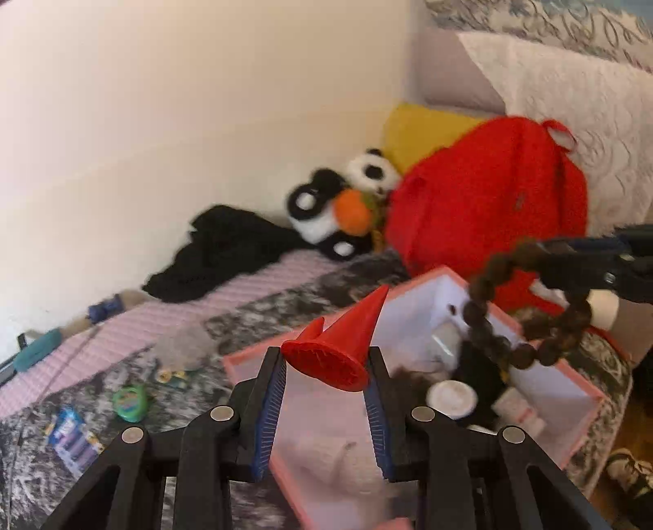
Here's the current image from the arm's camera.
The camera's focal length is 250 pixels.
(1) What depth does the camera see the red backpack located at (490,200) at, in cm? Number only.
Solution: 44.5
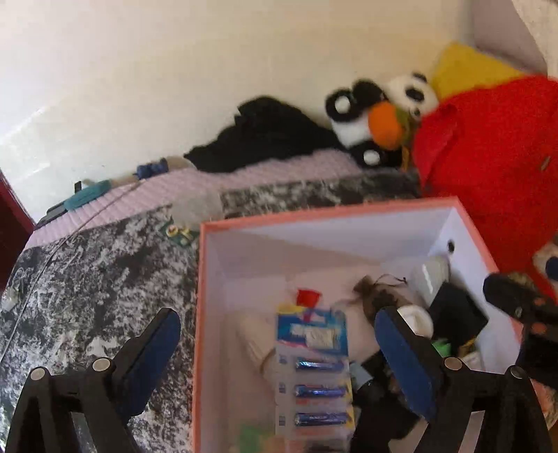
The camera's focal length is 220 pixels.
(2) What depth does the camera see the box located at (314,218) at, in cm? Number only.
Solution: 27.2
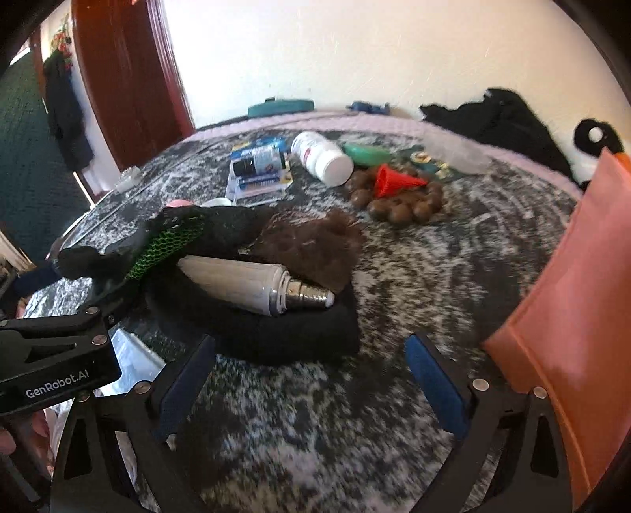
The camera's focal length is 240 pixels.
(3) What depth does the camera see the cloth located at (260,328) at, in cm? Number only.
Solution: 12.6
